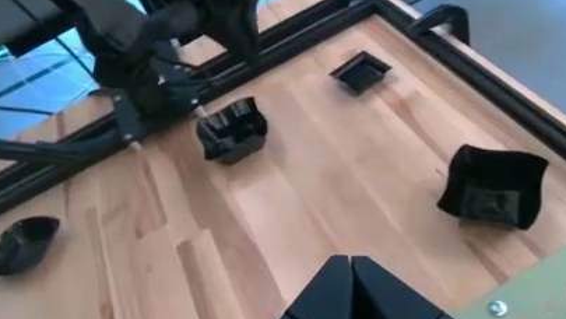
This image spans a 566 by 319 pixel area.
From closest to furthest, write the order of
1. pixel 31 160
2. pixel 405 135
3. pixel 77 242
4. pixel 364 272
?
1. pixel 364 272
2. pixel 405 135
3. pixel 77 242
4. pixel 31 160

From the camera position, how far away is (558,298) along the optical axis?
0.226 meters

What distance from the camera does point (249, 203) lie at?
21.41 inches

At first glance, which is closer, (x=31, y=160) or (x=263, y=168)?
(x=263, y=168)

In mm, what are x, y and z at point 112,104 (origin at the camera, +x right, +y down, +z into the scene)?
(-267, -85, 739)

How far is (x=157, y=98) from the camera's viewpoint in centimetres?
66.7

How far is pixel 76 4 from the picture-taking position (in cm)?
56.0

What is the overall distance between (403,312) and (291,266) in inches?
16.01

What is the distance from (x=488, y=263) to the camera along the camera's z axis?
0.403 meters

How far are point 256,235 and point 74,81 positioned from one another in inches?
96.27

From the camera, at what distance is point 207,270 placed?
19.61 inches

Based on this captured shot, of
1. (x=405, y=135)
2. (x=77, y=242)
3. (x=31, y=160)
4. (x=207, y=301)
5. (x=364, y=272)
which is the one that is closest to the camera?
(x=364, y=272)

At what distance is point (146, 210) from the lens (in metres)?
0.589

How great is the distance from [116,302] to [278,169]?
240mm

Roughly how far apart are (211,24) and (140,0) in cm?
67.4

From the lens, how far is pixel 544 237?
40.3 cm

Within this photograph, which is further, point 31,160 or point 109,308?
point 31,160

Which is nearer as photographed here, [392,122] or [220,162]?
[392,122]

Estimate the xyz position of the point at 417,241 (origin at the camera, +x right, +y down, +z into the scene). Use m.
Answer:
(0.134, 0.082, 0.441)

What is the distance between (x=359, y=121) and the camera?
0.577 meters

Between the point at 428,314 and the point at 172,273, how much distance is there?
0.475 m

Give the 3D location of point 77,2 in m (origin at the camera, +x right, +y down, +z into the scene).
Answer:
(-0.238, -0.182, 0.558)

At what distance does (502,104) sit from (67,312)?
55.4cm
